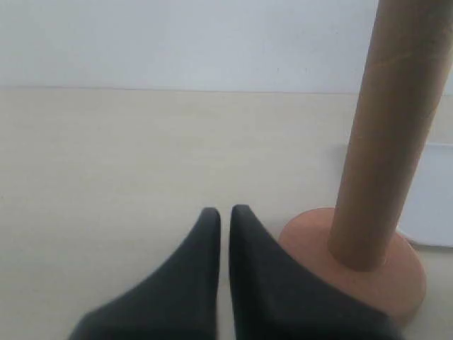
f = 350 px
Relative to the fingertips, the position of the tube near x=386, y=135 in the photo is higher.
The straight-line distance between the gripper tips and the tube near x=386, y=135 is 163 mm.
